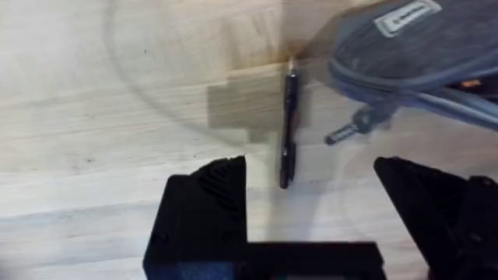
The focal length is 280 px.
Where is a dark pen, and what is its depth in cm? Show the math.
Location: (291, 116)
Opposite edges: (287, 188), (293, 58)
Span in pixels = sqrt((293 - 287)**2 + (188 - 58)**2) = 130 px
Real span ~ 14.0 cm
Distance = focal length * real span / span in pixels = 280 * 14.0 / 130 = 30.2 cm
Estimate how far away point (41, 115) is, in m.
0.29
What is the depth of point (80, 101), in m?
0.29
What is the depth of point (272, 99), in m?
0.28
